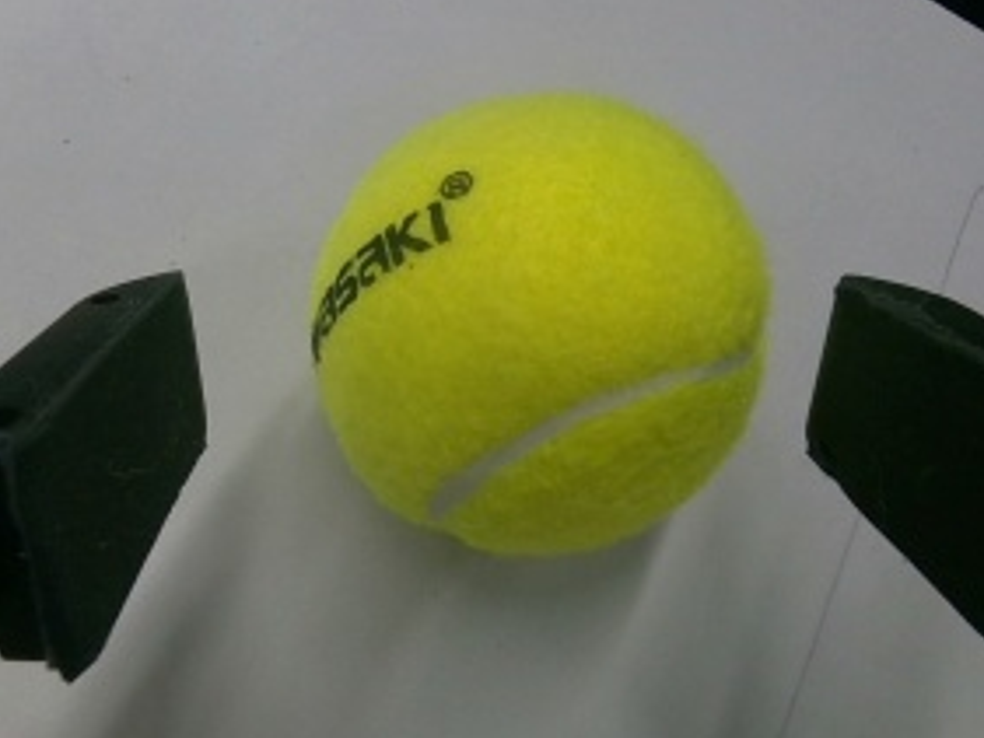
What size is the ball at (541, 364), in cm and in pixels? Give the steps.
Real span ≈ 5.9 cm
Endpoints: (541, 96), (541, 554)
Apparent span = 554 − 96 = 458 px
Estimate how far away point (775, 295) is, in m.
0.172
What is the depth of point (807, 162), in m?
0.191
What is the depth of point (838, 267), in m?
0.180
